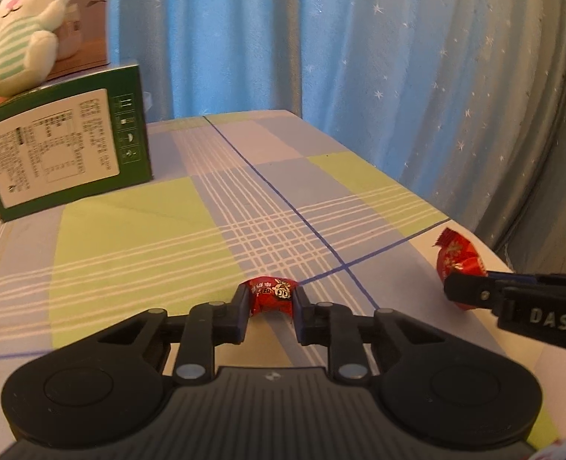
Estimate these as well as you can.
how much behind the spot at pixel (x=268, y=164) is the spot at pixel (x=359, y=109)
A) 28.9 centimeters B) 50.9 centimeters

A

What's the distance from my viewpoint to the spot at pixel (x=62, y=158)?
A) 20.6 centimeters B) 42.5 centimeters C) 4.8 centimeters D) 9.9 centimeters

A

If I'm looking through this camera, how far away is the spot at pixel (x=210, y=345)?
A) 3.3 centimeters B) 4.9 centimeters C) 7.2 centimeters

C

quick check: the spot at pixel (x=285, y=324) or the spot at pixel (x=443, y=227) closer to cam?
A) the spot at pixel (x=285, y=324) B) the spot at pixel (x=443, y=227)

A

